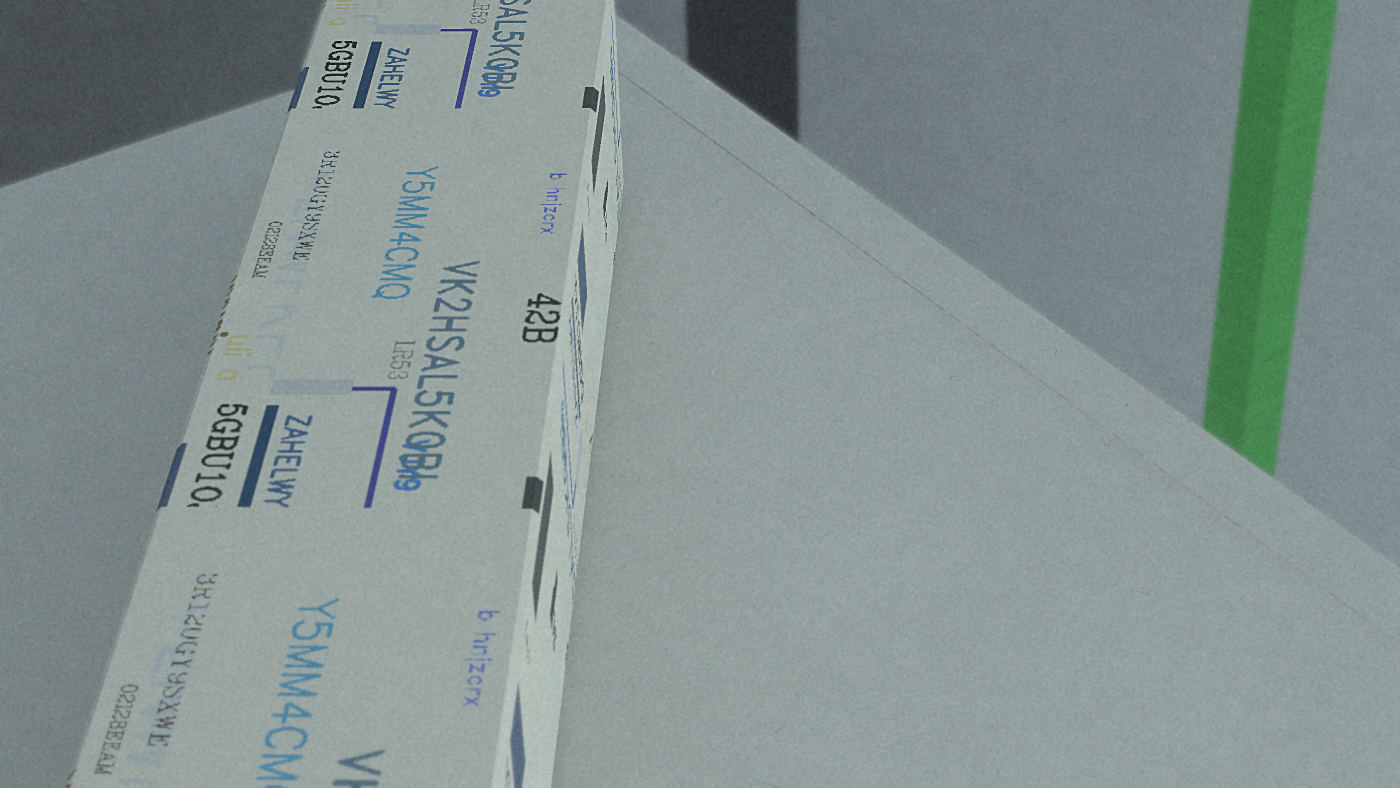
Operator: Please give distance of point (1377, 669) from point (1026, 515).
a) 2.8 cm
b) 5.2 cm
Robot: b
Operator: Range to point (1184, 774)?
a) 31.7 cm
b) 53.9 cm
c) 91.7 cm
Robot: a
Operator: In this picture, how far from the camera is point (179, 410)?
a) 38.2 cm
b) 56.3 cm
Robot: a
